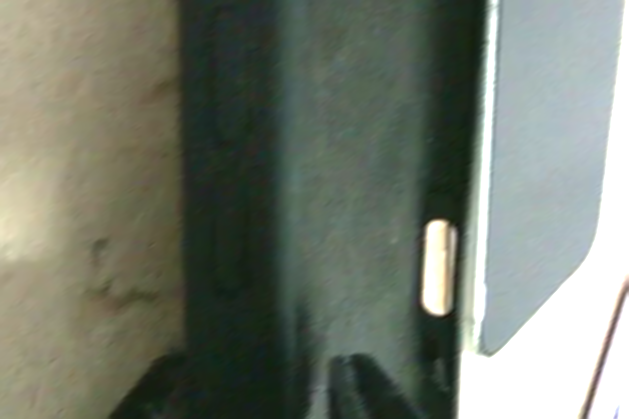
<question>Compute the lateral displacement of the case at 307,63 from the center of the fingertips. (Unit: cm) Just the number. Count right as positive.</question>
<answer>0.6</answer>
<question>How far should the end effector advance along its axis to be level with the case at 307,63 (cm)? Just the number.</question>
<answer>2.1</answer>
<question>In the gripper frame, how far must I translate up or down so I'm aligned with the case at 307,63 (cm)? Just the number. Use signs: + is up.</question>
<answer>3.9</answer>
